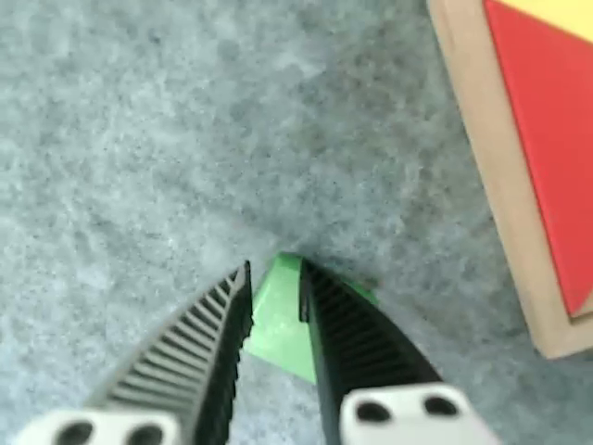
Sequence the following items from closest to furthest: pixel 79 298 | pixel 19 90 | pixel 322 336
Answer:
pixel 322 336 → pixel 19 90 → pixel 79 298

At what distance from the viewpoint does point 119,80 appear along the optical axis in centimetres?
12.4

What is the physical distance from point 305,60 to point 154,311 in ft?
0.321

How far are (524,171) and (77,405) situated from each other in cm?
17.6

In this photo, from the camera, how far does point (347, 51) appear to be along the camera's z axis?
0.119 meters

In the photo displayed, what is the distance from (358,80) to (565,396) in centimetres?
13.5

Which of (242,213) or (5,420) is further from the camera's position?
(5,420)

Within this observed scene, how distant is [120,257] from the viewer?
142 millimetres

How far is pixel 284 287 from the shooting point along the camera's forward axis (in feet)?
0.436

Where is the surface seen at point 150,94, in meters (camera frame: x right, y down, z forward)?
(-0.043, -0.039, 0.125)

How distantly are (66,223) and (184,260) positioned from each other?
0.040 metres

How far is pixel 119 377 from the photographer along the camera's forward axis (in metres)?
0.084

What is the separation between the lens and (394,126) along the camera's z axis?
125 millimetres

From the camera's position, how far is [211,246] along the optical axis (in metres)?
0.139

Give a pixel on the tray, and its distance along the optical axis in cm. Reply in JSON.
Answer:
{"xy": [484, 139], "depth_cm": 11.7}

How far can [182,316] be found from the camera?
0.334 feet

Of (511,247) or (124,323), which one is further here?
(124,323)

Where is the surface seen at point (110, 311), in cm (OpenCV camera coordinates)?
(-6.5, 3.1, 14.8)
